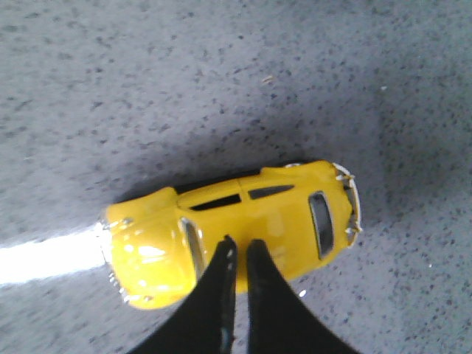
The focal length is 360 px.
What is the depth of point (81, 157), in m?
0.16
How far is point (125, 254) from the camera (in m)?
0.13
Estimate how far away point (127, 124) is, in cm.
16.0
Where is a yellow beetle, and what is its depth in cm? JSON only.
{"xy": [161, 236], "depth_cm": 13.0}
